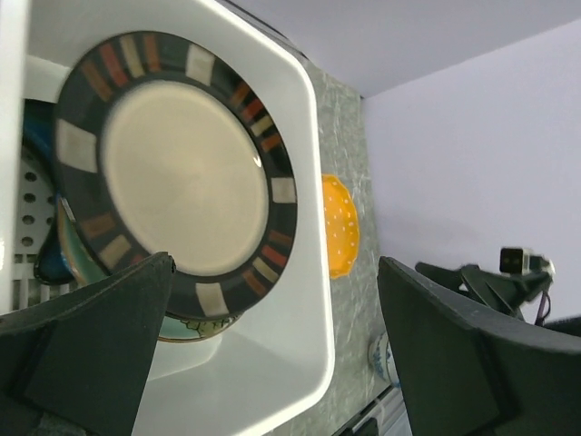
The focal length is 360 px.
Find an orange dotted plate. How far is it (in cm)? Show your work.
Position in the image: (341, 222)
Opposite edges: (339, 179), (345, 274)
Size in pixels = √((345 − 339)² + (274 − 179)²) = 95 px
True size ≈ 18.7 cm
Distance from the camera = focal length × true size ÷ size in pixels = 360 × 18.7 ÷ 95 = 70.9 cm
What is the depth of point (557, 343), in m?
0.06
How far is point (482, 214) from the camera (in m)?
0.77
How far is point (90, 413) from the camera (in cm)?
8.9
